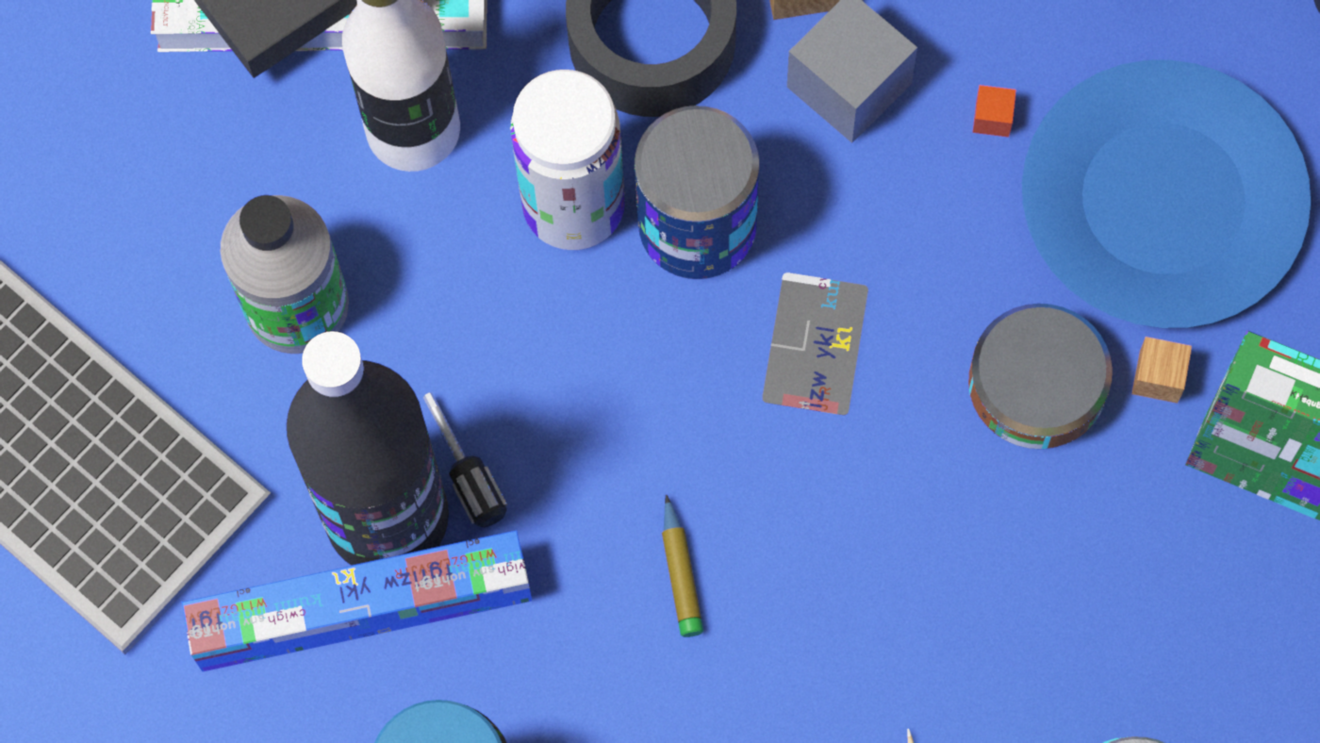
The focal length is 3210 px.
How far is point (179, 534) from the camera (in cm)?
193.6
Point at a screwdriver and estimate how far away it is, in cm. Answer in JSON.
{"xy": [470, 477], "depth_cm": 193.8}
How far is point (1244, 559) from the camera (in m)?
1.939
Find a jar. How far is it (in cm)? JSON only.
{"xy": [569, 159], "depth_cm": 187.0}
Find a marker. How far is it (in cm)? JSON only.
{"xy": [681, 573], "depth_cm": 192.6}
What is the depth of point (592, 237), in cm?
198.7
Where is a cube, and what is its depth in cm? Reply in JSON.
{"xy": [1162, 370], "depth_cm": 194.7}
